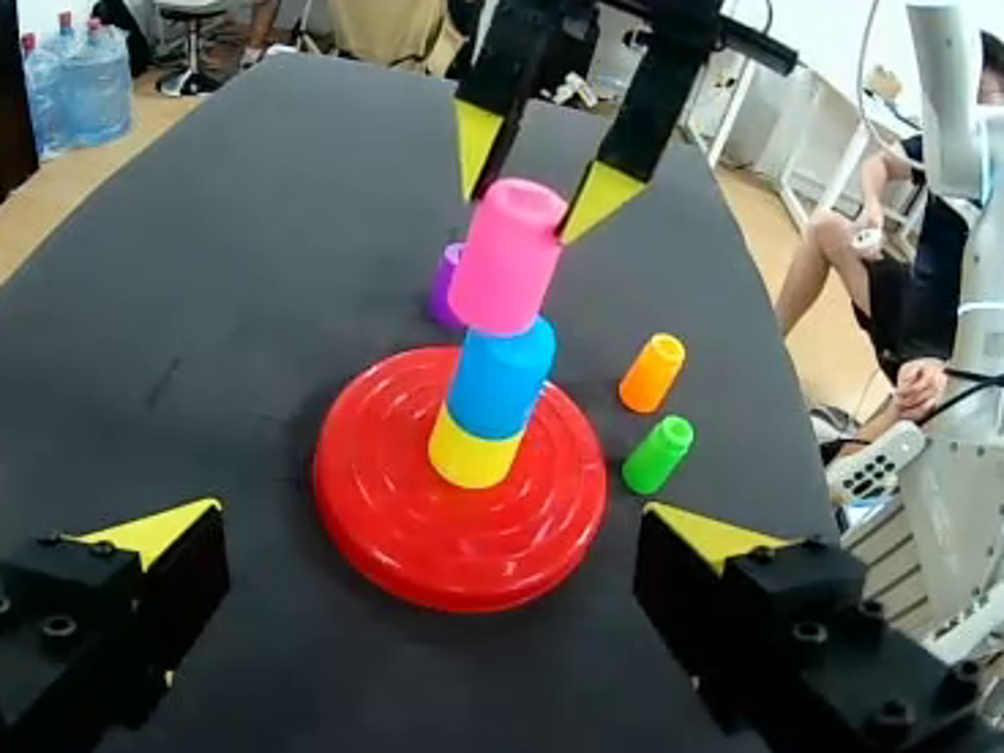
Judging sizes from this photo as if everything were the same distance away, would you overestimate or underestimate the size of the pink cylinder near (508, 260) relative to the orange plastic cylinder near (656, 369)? Overestimate
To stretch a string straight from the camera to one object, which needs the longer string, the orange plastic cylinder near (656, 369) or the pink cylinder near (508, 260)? The orange plastic cylinder
